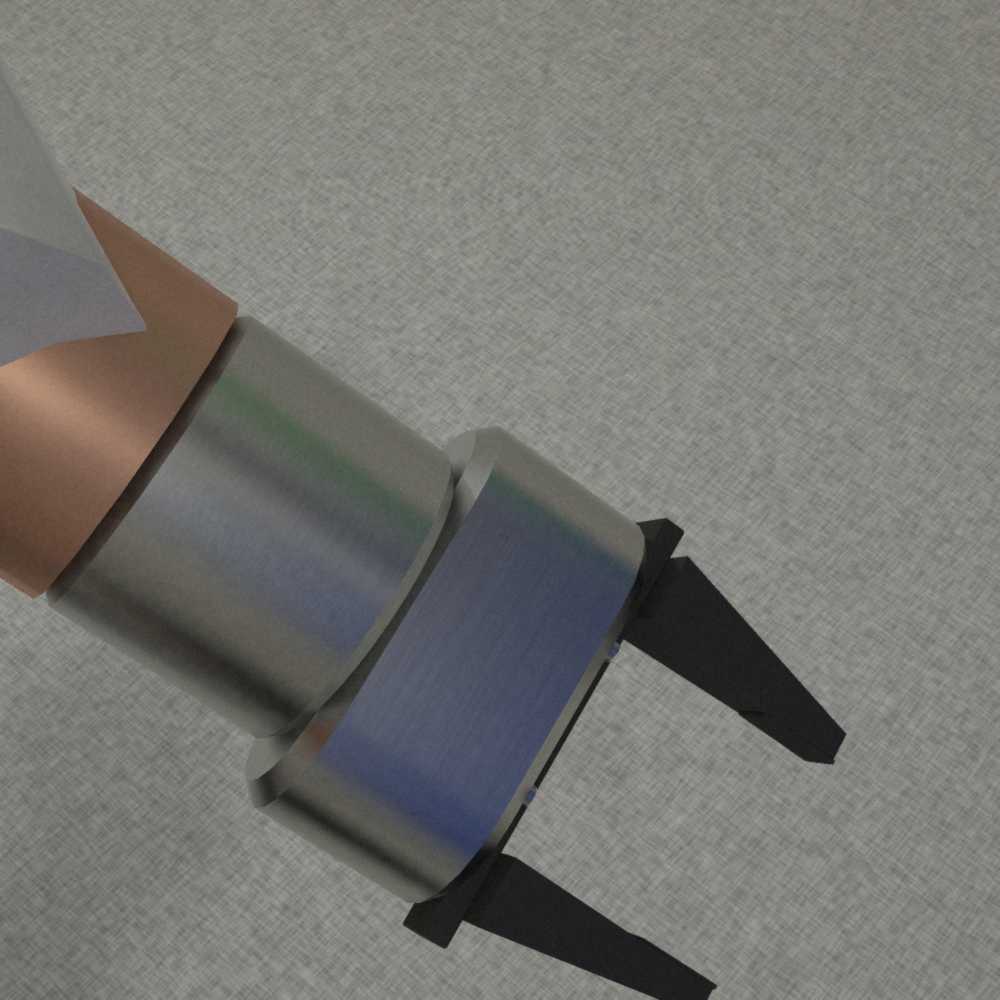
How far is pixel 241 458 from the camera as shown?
309 millimetres

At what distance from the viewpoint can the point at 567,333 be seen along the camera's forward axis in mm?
1400

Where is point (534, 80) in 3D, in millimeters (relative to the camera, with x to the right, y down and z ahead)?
(32, -383, 1560)

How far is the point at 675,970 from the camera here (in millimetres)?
359

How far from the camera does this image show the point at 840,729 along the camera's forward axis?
0.38 m

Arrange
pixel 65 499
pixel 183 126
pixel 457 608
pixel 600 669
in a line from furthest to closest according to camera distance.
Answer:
pixel 183 126
pixel 600 669
pixel 457 608
pixel 65 499

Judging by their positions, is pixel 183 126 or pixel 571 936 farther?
pixel 183 126

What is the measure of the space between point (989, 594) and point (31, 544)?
1.05 m

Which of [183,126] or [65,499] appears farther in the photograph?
[183,126]

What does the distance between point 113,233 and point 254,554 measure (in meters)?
0.07

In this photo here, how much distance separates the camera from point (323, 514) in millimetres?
313

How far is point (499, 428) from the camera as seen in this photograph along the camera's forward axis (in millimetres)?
354

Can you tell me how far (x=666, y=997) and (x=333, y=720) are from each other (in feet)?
0.32

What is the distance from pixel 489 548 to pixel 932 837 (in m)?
0.90

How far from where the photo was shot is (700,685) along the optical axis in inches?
15.13

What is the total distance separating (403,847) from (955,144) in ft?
4.30

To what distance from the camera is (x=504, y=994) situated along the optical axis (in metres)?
1.10

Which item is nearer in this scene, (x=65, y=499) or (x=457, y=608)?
(x=65, y=499)

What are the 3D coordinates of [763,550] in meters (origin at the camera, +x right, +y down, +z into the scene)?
(0.198, 0.038, 1.286)

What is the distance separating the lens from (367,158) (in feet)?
4.95

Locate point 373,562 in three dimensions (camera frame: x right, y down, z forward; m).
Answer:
(-0.023, 0.012, 0.316)

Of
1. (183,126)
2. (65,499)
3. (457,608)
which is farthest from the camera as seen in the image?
(183,126)
